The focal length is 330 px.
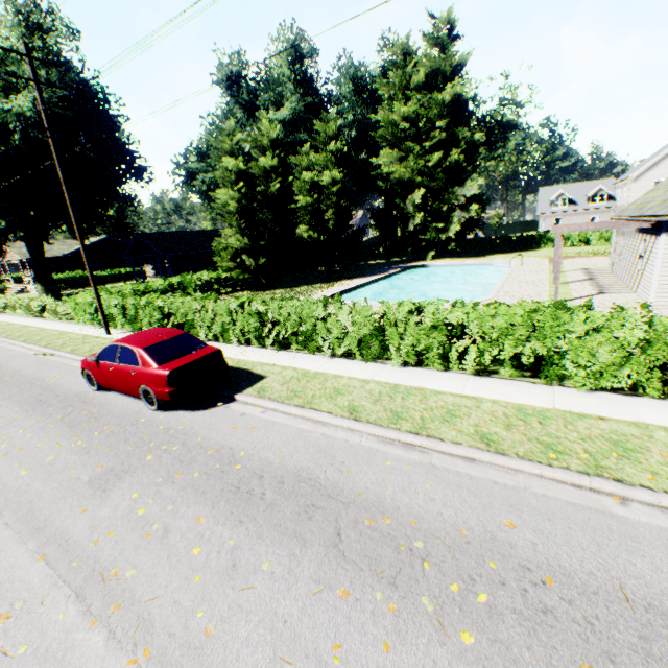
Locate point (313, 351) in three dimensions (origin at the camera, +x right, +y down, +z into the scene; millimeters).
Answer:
(-661, 560, 10852)

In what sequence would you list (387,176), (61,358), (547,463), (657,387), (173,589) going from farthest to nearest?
1. (387,176)
2. (61,358)
3. (657,387)
4. (547,463)
5. (173,589)

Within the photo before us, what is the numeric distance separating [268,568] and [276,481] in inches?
59.6

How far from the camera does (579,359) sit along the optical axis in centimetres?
712

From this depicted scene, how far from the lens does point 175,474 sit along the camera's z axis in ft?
19.2

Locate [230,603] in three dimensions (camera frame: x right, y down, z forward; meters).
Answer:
(-1.14, 2.96, 3.66)

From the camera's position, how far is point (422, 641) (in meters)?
3.17

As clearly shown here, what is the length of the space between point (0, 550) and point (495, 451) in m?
7.43

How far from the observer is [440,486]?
5.05 m

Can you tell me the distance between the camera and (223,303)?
12.7m

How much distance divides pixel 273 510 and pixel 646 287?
17.0m

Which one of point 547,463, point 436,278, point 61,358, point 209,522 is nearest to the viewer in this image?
point 209,522

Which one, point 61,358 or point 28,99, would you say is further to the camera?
point 28,99

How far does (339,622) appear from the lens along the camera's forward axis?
339 cm

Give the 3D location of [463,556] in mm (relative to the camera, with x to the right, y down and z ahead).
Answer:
(1537, 2636, 3951)

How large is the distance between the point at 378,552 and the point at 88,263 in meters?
17.4

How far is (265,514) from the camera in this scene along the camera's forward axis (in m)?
4.83

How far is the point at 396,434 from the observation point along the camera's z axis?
20.5 ft

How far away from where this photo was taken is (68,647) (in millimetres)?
3385

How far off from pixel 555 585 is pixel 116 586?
4.98 meters

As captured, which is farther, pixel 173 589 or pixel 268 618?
pixel 173 589

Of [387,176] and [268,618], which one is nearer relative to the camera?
[268,618]

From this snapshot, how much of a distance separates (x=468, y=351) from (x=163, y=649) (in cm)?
773
